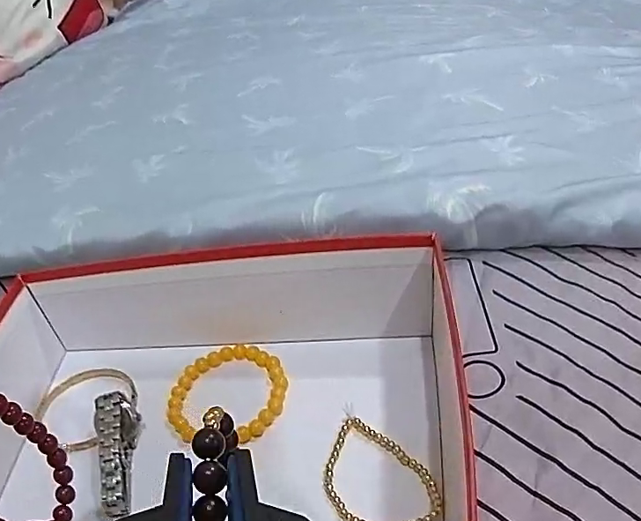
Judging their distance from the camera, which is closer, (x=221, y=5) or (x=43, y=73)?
(x=43, y=73)

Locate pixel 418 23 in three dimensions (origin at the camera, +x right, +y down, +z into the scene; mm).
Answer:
(131, -293, 627)

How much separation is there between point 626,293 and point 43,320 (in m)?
0.350

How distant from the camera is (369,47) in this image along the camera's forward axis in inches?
22.37

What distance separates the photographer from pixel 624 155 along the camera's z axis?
35.5cm

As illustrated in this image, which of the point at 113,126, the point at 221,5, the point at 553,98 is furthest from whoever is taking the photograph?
the point at 221,5

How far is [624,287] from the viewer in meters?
0.297

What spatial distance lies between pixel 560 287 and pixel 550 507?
5.47 inches

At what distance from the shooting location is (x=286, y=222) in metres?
0.332

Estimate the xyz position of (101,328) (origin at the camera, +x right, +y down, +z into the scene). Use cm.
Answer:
(-12.7, 3.8, 29.9)

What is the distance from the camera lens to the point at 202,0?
0.865 m

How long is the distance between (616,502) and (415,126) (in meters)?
0.294

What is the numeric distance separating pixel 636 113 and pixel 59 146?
531 mm

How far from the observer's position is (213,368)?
28.7 cm

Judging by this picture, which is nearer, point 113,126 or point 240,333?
point 240,333

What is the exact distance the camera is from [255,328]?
11.48 inches

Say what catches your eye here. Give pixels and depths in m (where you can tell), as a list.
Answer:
- gold bead chain (380, 477)
- silver watch (116, 459): 0.234 m

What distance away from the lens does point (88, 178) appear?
414mm
